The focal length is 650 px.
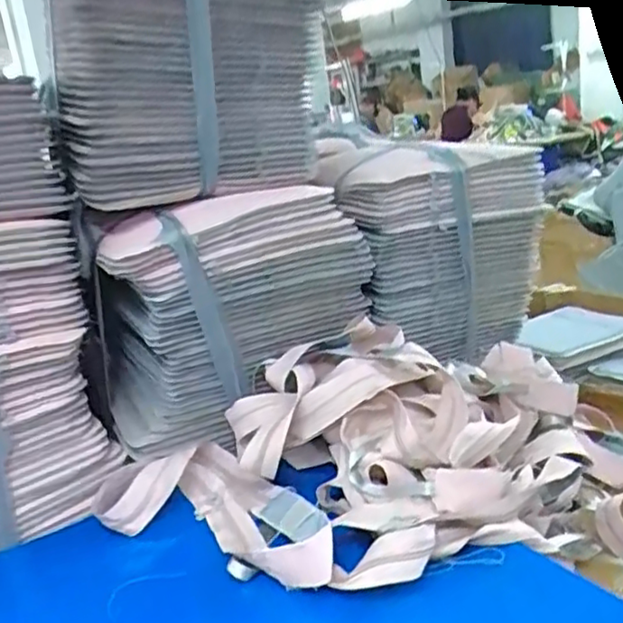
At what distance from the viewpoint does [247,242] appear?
74.7 centimetres

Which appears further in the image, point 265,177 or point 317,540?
point 265,177

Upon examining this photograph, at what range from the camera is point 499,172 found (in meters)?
0.923

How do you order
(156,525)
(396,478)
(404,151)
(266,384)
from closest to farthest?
(396,478) → (156,525) → (266,384) → (404,151)

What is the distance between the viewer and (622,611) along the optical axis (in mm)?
568

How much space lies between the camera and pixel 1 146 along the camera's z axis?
2.107 feet

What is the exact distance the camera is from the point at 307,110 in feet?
2.894

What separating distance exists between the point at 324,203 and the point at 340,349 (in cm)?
18.2

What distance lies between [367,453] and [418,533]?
10.1 centimetres

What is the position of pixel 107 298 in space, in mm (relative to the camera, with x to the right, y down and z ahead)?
(-245, -16, 782)

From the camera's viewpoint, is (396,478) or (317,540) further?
(396,478)

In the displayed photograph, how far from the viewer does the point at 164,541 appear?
692mm

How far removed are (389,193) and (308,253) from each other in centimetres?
14.2

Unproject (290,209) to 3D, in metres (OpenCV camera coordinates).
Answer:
(-0.026, -0.122, 0.781)

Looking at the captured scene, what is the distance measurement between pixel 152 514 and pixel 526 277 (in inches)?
25.04

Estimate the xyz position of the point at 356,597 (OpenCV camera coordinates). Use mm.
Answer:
(38, 240, 545)

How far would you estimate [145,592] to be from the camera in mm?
621

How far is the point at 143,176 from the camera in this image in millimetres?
715

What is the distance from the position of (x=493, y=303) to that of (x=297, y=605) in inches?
21.95

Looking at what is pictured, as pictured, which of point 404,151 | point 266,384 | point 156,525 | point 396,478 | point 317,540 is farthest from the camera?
point 404,151

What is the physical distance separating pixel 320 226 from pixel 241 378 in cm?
21.1

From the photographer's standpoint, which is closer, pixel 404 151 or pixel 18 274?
pixel 18 274

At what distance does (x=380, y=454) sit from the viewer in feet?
2.066
